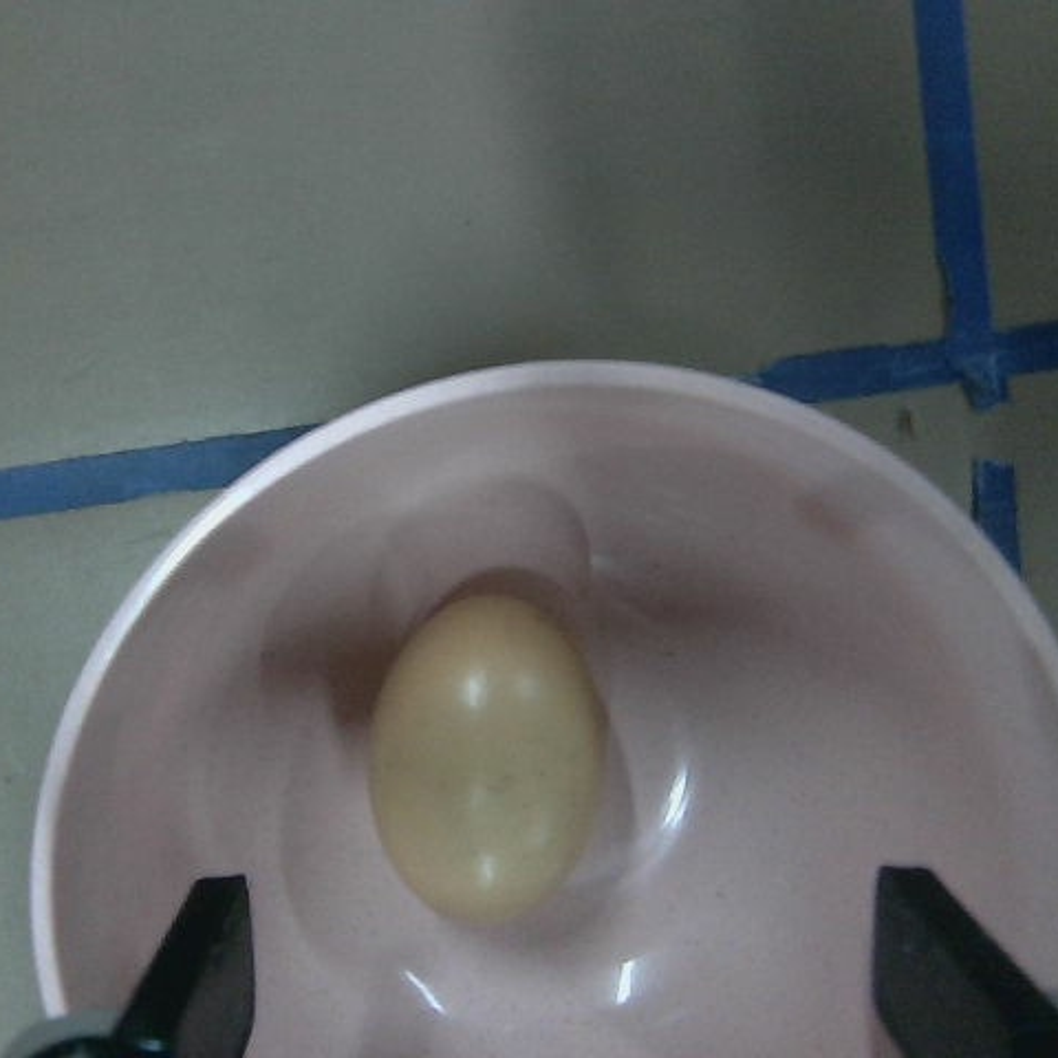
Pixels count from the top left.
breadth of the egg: 40 mm
